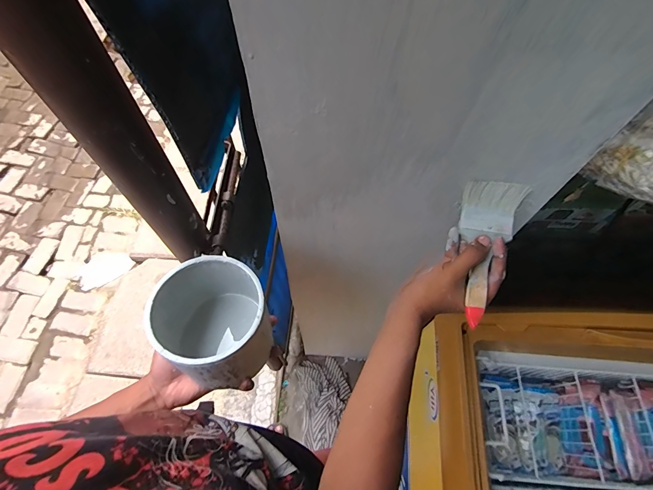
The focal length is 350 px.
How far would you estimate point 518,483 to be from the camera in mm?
629

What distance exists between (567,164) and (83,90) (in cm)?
44.5

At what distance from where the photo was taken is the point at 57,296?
1821 millimetres

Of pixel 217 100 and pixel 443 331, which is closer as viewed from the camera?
pixel 217 100

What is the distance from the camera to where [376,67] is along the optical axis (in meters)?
0.29

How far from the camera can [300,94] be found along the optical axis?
1.050 feet

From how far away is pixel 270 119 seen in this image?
346 millimetres

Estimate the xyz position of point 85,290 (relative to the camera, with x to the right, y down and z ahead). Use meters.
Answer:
(-1.254, 0.236, 1.847)

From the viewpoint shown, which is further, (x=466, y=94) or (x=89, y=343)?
(x=89, y=343)

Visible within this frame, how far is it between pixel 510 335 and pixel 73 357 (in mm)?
1930

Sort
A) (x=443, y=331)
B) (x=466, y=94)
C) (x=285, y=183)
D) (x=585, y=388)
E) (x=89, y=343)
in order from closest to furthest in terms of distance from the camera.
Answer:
1. (x=466, y=94)
2. (x=285, y=183)
3. (x=443, y=331)
4. (x=585, y=388)
5. (x=89, y=343)

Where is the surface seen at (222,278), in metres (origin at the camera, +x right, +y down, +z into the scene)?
(-0.140, 0.045, 0.477)

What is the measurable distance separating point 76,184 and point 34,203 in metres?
0.25

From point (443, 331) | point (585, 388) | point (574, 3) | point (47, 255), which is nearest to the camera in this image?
point (574, 3)

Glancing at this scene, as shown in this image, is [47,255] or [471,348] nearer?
[471,348]

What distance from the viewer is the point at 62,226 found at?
200.8 cm

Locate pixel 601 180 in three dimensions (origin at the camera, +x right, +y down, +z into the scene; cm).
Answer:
(32.8, -7.7, 42.3)

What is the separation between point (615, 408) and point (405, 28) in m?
0.85

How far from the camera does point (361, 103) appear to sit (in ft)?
1.06

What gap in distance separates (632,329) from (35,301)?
91.80 inches

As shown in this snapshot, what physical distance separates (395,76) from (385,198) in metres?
0.17

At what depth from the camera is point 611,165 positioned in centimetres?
39.4

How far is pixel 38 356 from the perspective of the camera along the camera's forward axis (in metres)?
1.70
